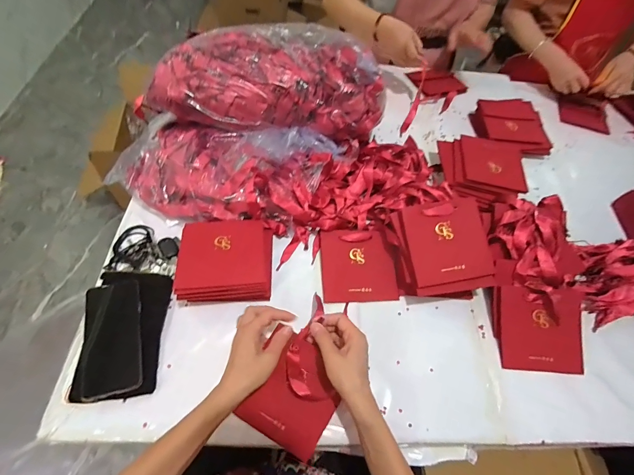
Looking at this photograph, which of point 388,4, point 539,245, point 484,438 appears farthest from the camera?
point 388,4

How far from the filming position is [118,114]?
1.39 metres

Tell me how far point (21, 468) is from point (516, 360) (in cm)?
149.7

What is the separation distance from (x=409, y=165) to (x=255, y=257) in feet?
1.35

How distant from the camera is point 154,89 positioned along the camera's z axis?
0.59m

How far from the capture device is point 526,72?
0.95 meters

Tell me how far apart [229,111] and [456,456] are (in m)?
0.72

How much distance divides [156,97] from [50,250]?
128.7cm

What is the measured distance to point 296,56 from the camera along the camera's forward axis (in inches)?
23.53

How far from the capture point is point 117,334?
481 millimetres

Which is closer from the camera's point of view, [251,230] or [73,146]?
[251,230]

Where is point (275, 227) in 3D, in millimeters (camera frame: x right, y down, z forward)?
(-81, -19, 608)

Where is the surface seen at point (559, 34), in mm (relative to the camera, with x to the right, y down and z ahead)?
(692, -581, 893)

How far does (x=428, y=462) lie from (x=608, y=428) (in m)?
0.29

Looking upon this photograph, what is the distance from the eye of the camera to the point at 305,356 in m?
0.46

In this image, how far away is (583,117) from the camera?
93.9cm

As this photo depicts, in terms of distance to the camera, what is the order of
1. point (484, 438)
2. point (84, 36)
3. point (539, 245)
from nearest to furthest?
point (484, 438), point (539, 245), point (84, 36)

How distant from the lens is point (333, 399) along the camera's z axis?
1.486 feet

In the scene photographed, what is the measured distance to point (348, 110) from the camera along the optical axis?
2.101 ft

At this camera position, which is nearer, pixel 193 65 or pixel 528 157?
pixel 193 65

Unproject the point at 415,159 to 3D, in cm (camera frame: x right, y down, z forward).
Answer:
(22.4, -17.6, 70.7)

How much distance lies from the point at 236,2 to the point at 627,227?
6.806ft

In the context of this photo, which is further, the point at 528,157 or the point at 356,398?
the point at 528,157
